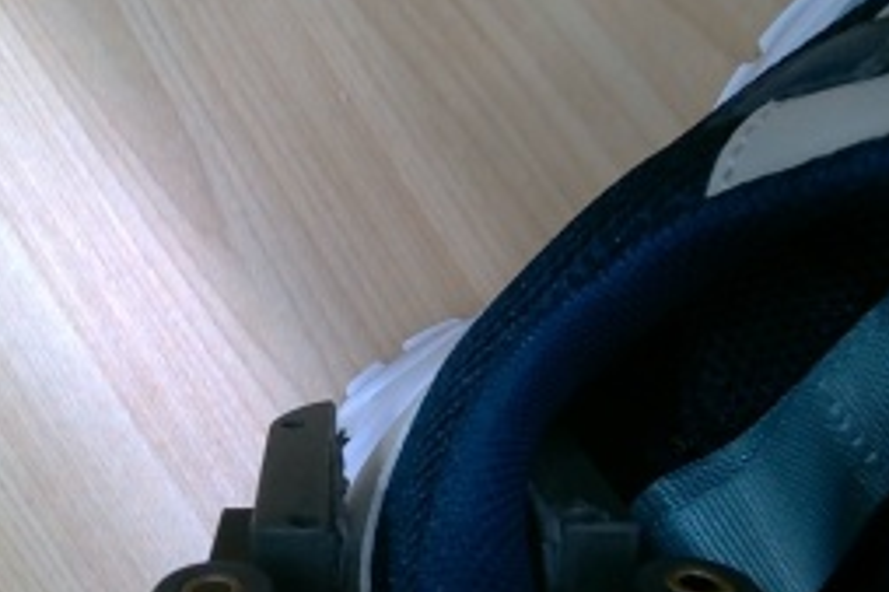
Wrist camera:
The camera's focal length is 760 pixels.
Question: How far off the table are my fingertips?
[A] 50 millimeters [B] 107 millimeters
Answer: A

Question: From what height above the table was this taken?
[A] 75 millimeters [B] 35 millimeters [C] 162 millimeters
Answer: C

